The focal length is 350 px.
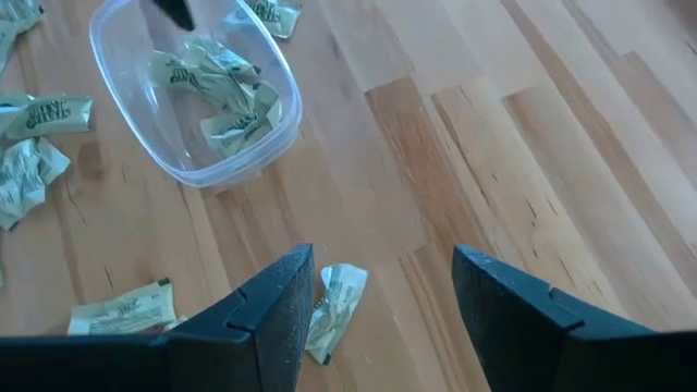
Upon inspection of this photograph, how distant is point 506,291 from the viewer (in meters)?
0.07

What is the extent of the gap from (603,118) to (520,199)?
0.298ft

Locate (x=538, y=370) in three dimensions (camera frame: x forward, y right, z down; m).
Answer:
(0.065, 0.035, 0.032)

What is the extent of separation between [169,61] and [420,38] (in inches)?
7.28

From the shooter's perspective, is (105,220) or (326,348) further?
(105,220)

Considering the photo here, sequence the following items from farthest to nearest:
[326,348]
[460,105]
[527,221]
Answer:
[460,105] → [527,221] → [326,348]

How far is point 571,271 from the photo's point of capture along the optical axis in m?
0.22

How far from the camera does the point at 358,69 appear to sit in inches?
10.36

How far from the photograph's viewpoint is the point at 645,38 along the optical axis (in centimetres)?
26.7

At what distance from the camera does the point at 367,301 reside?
22.1 cm

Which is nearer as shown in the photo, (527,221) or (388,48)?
(527,221)

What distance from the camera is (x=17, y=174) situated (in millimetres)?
235

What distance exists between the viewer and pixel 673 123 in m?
0.25

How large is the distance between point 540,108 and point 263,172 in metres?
0.20

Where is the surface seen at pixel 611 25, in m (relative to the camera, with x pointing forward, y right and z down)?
(0.271, 0.200, -0.133)

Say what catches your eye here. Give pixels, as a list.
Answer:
- bowl (115, 70)

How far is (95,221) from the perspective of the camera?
23.5 cm

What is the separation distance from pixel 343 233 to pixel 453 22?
0.607 ft
